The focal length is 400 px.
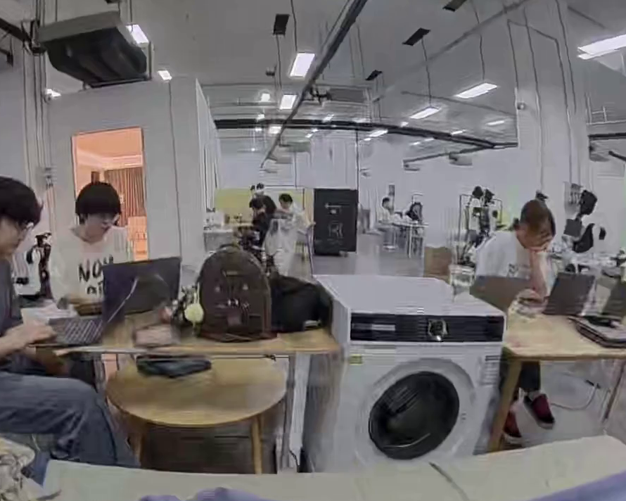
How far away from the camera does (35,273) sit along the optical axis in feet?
8.795

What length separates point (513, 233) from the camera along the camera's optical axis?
2138 mm

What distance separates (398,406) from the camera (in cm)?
123.1

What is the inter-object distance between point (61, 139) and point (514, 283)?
5908 millimetres

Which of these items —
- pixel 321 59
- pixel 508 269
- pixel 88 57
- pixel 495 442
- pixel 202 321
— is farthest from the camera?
pixel 321 59

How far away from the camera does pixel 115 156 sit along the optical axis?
17.997 ft

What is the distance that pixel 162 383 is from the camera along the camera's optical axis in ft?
4.767

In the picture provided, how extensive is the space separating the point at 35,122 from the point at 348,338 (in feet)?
18.781

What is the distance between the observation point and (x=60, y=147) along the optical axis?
16.664 ft

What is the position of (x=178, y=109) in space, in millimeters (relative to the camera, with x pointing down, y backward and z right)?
(-2136, -5520, -1805)

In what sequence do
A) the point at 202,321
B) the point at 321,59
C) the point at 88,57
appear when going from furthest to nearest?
the point at 321,59 > the point at 88,57 > the point at 202,321

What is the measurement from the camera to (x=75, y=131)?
5.124 m

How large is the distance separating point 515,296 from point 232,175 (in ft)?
21.345

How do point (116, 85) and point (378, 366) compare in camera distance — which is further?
point (116, 85)

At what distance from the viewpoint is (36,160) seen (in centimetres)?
469.9

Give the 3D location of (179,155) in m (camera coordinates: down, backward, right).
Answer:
(-1.435, -5.601, -1.843)

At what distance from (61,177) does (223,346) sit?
542.9cm

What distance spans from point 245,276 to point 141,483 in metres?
0.642

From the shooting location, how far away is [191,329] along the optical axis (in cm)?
120.4

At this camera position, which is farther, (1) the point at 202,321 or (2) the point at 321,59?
(2) the point at 321,59

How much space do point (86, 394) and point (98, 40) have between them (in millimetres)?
4508

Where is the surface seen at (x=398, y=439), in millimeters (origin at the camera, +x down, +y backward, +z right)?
(607, -1263, 323)

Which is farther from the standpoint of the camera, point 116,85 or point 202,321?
point 116,85
